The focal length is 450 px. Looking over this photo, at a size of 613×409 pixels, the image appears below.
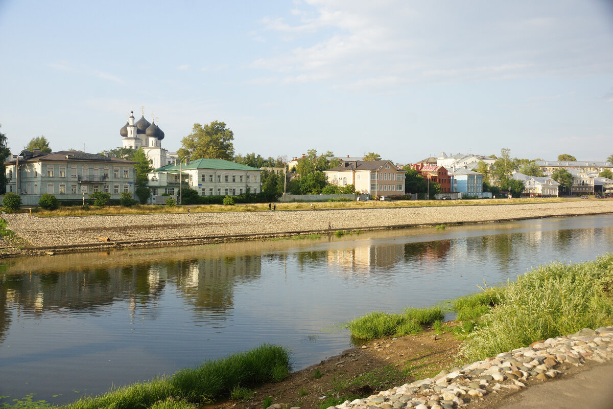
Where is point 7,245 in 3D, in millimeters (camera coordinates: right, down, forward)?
(-19785, 2725, 29531)

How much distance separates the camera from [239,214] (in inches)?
1843

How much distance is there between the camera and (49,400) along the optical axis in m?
9.22

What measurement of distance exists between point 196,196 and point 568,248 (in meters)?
44.1

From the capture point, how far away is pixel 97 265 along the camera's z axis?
25.8m

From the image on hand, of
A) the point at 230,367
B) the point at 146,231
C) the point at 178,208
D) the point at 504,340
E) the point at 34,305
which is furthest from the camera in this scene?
the point at 178,208

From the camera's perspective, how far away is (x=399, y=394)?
22.2 ft

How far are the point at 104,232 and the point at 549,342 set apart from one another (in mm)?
33826

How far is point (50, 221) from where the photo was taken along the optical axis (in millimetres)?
36531

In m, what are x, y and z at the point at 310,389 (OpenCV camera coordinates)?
(0.08, 3.76, 9.05)

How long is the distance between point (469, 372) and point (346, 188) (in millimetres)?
71273

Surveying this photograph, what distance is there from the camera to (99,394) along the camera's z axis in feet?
30.6

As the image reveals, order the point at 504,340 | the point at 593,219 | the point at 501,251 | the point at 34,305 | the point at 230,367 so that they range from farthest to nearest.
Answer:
the point at 593,219 → the point at 501,251 → the point at 34,305 → the point at 230,367 → the point at 504,340

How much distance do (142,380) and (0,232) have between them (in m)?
8.80

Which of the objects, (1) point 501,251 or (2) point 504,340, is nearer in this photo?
(2) point 504,340

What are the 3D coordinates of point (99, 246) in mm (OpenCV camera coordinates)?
(-14670, 2956, 31641)

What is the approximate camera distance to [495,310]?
31.8ft

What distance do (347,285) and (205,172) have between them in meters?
50.6

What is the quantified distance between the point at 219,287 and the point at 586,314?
15426 mm

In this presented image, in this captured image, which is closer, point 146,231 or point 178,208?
point 146,231

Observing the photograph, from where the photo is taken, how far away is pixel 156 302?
58.2 ft

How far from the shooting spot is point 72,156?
54.5 meters

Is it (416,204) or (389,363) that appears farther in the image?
(416,204)
